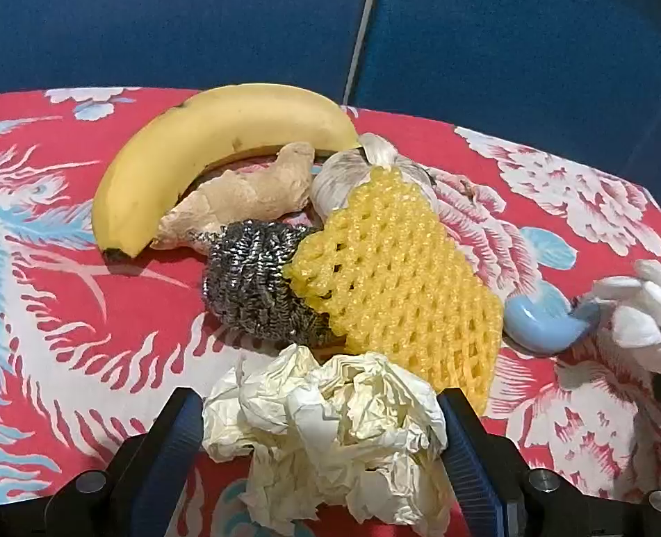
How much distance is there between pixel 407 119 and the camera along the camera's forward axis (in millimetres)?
276

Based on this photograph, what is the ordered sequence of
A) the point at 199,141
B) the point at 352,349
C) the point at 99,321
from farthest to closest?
the point at 199,141 > the point at 99,321 > the point at 352,349

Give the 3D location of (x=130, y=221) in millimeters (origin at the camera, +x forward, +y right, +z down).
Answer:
(150, -76, -18)

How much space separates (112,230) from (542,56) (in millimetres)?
457

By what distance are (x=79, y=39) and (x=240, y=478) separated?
37.2 cm

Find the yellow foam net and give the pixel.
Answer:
(393, 282)

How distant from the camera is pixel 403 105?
0.43 m

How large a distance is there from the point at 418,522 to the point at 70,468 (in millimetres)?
109

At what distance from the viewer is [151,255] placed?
0.553ft

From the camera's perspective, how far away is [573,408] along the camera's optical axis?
15.7 centimetres

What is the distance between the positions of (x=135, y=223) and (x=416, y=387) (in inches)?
4.61

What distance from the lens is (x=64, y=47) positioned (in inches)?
11.52

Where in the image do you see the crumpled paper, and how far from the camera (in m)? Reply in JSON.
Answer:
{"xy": [331, 442], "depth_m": 0.095}

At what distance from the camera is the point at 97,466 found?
112 millimetres

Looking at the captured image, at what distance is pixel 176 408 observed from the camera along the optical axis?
0.10 m

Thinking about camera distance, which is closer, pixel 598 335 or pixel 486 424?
pixel 486 424

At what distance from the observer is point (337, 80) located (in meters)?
0.39

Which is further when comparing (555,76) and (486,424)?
(555,76)

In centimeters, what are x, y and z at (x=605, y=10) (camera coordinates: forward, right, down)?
(34.3, 30.8, -29.2)
